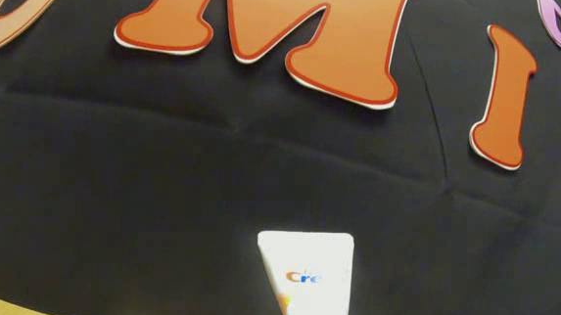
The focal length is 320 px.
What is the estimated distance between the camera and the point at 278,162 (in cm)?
39.6

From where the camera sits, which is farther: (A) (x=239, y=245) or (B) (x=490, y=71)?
(B) (x=490, y=71)

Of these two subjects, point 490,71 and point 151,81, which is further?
point 490,71

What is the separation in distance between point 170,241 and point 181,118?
170 millimetres

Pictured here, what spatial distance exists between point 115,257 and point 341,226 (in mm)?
310

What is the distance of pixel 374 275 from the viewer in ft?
1.392

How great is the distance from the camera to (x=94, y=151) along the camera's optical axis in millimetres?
342

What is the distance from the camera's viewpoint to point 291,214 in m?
0.397

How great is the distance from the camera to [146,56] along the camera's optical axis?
1.165 ft

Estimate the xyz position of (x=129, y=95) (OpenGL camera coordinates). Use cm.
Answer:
(-18.7, 9.5, -35.3)

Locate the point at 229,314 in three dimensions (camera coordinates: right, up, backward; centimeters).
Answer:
(-7.8, -23.9, -37.7)

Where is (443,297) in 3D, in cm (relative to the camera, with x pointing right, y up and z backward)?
(29.3, -28.1, -45.6)

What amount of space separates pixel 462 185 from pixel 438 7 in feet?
1.231

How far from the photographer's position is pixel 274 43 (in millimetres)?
388

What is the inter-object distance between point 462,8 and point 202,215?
0.622 meters

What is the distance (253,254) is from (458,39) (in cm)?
53.3

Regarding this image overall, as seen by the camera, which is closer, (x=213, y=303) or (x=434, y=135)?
(x=213, y=303)

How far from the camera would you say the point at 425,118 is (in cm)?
44.6

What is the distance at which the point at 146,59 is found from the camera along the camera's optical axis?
14.00 inches

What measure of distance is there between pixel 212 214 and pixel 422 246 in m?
0.328

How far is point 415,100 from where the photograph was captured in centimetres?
44.2
